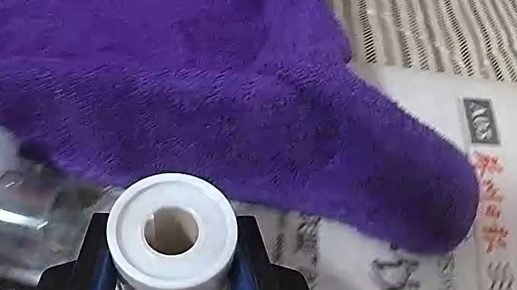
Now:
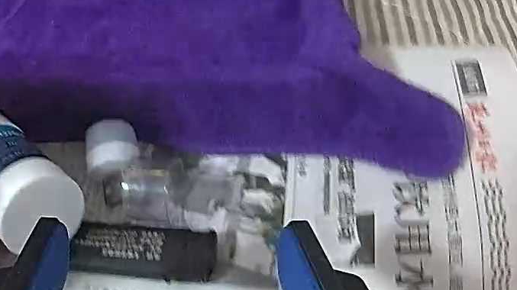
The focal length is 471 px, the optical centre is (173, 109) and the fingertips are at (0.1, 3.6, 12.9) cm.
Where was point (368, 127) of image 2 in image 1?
[344, 172]
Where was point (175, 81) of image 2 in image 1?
[83, 79]
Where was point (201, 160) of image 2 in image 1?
[105, 195]
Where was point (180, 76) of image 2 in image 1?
[91, 74]
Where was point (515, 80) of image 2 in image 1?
out of view
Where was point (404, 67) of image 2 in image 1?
[397, 93]
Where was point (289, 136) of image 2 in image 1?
[233, 174]
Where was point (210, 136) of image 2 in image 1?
[122, 162]
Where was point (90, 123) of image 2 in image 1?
out of view
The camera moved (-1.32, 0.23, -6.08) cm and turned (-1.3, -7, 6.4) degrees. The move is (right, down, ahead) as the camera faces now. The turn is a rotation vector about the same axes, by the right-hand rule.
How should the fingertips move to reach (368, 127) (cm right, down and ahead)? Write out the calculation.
In image 1: (344, 172)
Lens distortion: noticeable, but triangulation still works here
With the camera's turn undone = (344, 172) rotated by (1.3, 7, -6.4) degrees = (418, 141)
Parallax in x = 418 − 368 = 50 px
Pixels from centre = 418 − 173 = 245 px
Depth = (focal length × move right − pixels from centre × move ahead) / parallax = (471 × (-1.32) − 245 × (-6.08)) / 50 = (-621.72 − (-1489.6)) / 50 = 867.88 / 50 = 17.4 cm
Right of the camera ≈ 7.6 cm
Down from the camera ≈ 0.7 cm
Offset = (right, down, depth) − fingertips = (7.6, 0.7, 17.4) − (0.1, 3.6, 12.9) = (7.5, -2.9, 4.5) cm
Between the fingers? no
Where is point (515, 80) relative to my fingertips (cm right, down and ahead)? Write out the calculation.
In image 1: out of view, so can't triangulate
Depth by eye ≈ 18.0 cm
Right of the camera ≈ 16.1 cm
Down from the camera ≈ -1.4 cm
Offset = (right, down, depth) − fingertips = (16.1, -1.4, 18.0) − (0.1, 3.6, 12.9) = (16.0, -5.0, 5.1) cm
Between the fingers? no
